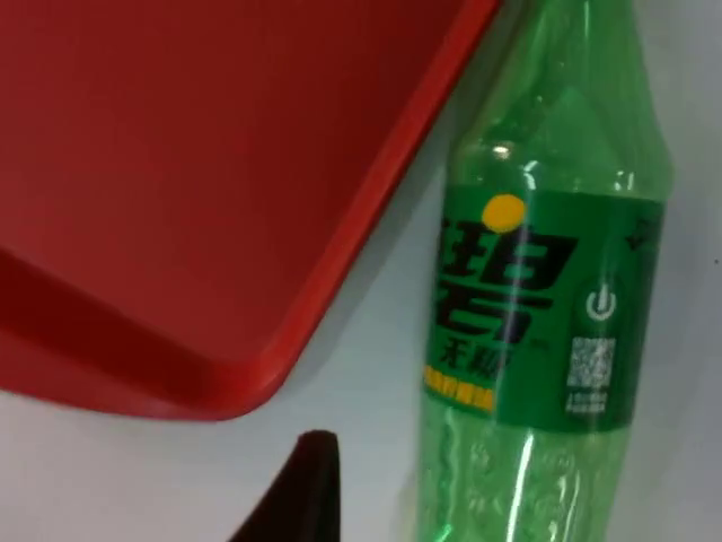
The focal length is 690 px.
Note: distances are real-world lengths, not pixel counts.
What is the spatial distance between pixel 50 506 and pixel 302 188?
0.480 feet

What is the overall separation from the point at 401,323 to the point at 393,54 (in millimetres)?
90

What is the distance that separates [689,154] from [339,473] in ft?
0.597

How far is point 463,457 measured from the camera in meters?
0.192

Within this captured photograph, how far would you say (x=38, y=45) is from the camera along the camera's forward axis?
233 mm

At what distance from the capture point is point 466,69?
0.224m

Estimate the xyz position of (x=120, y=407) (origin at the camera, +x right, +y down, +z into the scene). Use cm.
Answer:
(-8.0, 3.9, 23.1)

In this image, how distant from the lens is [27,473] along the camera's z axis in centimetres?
24.9

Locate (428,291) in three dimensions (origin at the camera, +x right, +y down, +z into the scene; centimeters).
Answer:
(2.4, 0.0, 23.8)

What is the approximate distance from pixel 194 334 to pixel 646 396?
0.515ft

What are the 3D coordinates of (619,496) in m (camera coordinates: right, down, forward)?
(0.090, 0.071, 0.241)

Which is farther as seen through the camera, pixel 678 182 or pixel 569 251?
pixel 678 182

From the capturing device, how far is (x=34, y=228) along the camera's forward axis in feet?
0.782

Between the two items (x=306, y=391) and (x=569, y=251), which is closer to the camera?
(x=569, y=251)

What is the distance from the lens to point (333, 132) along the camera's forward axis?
231mm

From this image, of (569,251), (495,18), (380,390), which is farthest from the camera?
(380,390)

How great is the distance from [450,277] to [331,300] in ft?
0.167

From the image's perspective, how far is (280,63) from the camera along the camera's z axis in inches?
9.07

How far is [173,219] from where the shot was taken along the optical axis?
23.6 cm

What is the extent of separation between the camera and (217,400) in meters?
0.233

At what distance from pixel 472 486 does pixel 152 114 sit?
15.8 cm

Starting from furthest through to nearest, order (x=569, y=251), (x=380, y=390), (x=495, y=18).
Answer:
(x=380, y=390) > (x=495, y=18) > (x=569, y=251)

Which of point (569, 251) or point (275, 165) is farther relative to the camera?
point (275, 165)
